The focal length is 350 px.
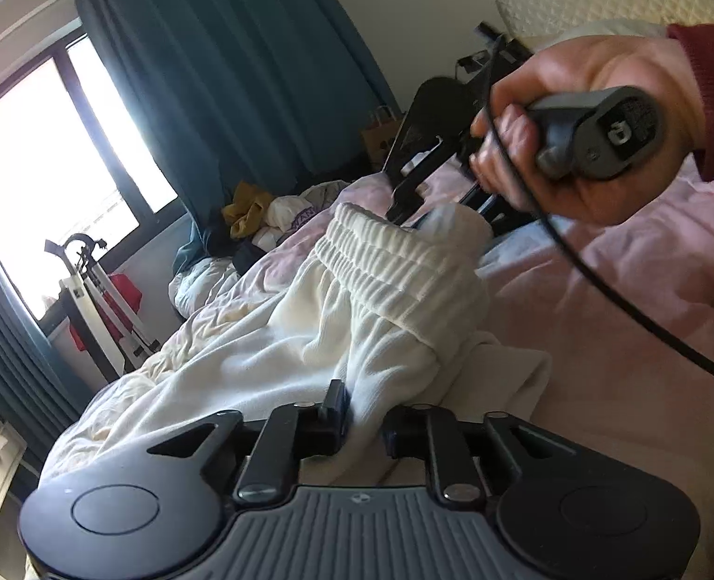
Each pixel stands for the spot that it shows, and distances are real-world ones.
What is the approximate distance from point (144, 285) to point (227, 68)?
1133 mm

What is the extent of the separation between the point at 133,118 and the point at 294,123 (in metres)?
0.814

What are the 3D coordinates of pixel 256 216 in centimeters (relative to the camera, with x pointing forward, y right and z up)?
(119.6, -35.9, 26.3)

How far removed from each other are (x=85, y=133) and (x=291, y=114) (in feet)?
3.728

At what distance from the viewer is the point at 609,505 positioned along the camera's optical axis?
0.044m

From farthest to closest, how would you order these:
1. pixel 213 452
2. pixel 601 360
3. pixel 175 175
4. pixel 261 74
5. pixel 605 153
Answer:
pixel 261 74, pixel 175 175, pixel 601 360, pixel 605 153, pixel 213 452

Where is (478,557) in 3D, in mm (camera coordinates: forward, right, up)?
(40, 19, -42)

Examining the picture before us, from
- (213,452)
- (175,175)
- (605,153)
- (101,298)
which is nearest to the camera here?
(213,452)

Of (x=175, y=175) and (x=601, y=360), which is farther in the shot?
(x=175, y=175)

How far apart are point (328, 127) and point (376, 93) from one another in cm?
43.8

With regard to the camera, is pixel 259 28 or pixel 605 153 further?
pixel 259 28

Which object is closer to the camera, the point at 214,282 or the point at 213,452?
the point at 213,452

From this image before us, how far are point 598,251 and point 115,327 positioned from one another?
4.941ft

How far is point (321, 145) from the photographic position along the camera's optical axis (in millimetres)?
1732

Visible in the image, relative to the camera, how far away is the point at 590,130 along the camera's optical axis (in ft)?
0.332

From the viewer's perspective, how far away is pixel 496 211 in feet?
0.749

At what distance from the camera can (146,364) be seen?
50.0cm

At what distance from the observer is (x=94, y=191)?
53.93 inches

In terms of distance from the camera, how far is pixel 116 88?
1121mm

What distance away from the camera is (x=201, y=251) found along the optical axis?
131.4 cm

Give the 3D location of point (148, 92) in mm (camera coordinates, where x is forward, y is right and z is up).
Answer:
(1205, -950, 917)

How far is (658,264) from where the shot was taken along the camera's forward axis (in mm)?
180

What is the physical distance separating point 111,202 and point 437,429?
6.288ft
